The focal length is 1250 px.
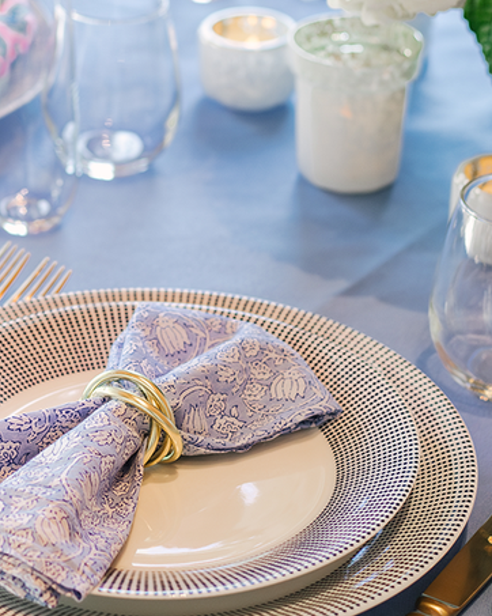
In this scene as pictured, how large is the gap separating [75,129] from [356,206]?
0.25 metres

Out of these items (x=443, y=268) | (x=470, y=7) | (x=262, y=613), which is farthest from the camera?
(x=470, y=7)

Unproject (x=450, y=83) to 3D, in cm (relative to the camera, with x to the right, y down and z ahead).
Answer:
(20, -22, 128)

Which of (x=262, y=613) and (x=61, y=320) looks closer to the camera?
(x=262, y=613)

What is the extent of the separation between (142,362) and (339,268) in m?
0.28

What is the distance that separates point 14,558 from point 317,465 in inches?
8.3

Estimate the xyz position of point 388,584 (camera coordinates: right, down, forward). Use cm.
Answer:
(7, 14, 63)

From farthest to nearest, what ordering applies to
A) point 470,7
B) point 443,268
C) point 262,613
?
point 470,7
point 443,268
point 262,613

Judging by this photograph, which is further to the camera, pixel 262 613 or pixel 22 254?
pixel 22 254

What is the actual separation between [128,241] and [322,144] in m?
0.19

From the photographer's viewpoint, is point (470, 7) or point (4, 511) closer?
point (4, 511)

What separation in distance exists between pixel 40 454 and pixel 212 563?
0.38 feet

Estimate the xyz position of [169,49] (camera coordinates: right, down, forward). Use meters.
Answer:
(-0.07, -0.22, 1.07)

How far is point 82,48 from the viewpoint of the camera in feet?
3.44

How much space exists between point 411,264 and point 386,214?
8 cm

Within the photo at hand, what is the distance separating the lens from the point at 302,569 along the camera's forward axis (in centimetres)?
62

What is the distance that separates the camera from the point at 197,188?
109 centimetres

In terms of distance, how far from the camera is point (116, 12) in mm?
1075

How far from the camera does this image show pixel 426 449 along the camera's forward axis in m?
0.75

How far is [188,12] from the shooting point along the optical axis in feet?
4.48

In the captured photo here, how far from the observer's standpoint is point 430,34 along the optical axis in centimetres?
133

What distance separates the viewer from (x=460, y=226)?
79 cm

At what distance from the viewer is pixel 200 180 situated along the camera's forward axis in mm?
1103
